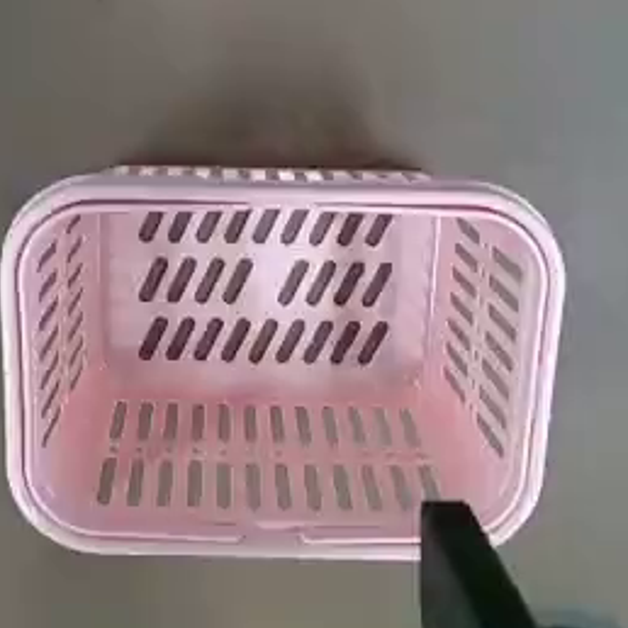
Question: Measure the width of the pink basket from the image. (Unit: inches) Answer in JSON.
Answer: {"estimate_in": 10.8}

